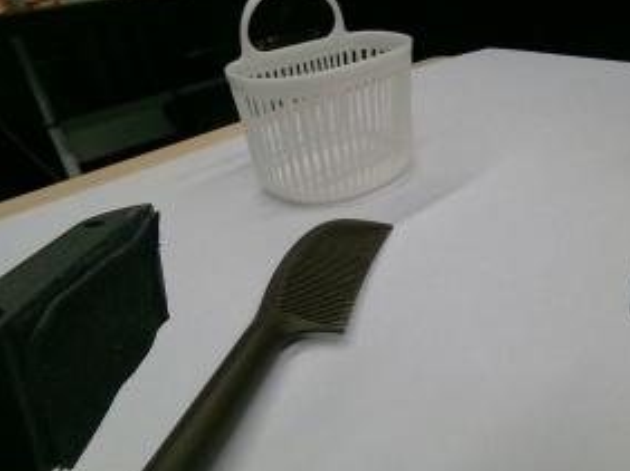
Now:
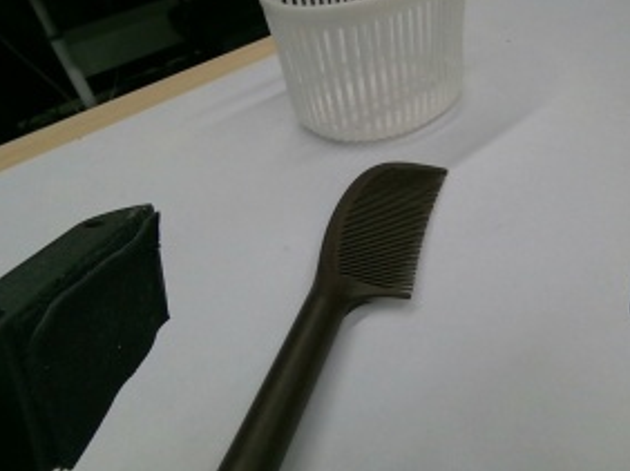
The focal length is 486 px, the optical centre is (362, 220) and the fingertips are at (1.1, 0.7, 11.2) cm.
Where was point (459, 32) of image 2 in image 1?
[407, 108]
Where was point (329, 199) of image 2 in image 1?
[280, 250]
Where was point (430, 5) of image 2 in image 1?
[378, 84]
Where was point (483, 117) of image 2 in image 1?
[430, 183]
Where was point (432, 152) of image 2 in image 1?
[380, 211]
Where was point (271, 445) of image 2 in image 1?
[190, 464]
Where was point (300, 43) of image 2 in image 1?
[264, 114]
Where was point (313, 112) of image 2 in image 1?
[274, 177]
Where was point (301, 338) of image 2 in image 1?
[233, 367]
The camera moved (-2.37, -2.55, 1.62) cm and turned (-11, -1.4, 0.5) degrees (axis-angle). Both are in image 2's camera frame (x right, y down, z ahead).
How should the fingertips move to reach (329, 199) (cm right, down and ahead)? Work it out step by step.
Match in image 1: (280, 250)
Lens distortion: small
Corrected for the turn = (280, 250) rotated by (11, 1.4, -0.5) degrees = (292, 157)
Shift in y = 157 − 199 = -42 px
Pixels from centre = 157 − 220 = -63 px
Depth = (focal length × move down − pixels from centre × move ahead) ÷ shift = (486 × (-2.55) − (-63) × 1.62) ÷ (-42) = (-1239.3 − (-102.06)) ÷ (-42) = -1137.24 ÷ (-42) = 27.1 cm
Right of the camera = (x − centre x) × depth ÷ focal length = (329 − 362) × 27.1 ÷ 486 = -1.8 cm
Down from the camera = (y − centre y) × depth ÷ focal length = (199 − 220) × 27.1 ÷ 486 = -1.2 cm
From the fingertips = (right, down, depth) − fingertips = (-1.8, -1.2, 27.1) − (1.1, 0.7, 11.2) = (-2.9, -1.9, 15.9) cm
If I closed now, would that point be between the fingertips? no
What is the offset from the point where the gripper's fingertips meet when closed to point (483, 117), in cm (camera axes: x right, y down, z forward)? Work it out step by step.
Match in image 1: (430, 183)
Lens distortion: small
Corrected for the turn = (430, 183) rotated by (11, 1.4, -0.5) degrees = (444, 86)
Shift in x = 444 − 483 = -39 px
Pixels from centre = 444 − 362 = 82 px
Depth = (focal length × move right − pixels from centre × move ahead) ÷ shift = (486 × (-2.37) − 82 × 1.62) ÷ (-39) = (-1151.82 − 132.84) ÷ (-39) = -1284.66 ÷ (-39) = 32.9 cm
Right of the camera = (x − centre x) × depth ÷ focal length = (483 − 362) × 32.9 ÷ 486 = 8.2 cm
Down from the camera = (y − centre y) × depth ÷ focal length = (117 − 220) × 32.9 ÷ 486 = -7.0 cm
From the fingertips = (right, down, depth) − fingertips = (8.2, -7.0, 32.9) − (1.1, 0.7, 11.2) = (7.1, -7.7, 21.7) cm
If I closed now, would that point be between the fingertips? no
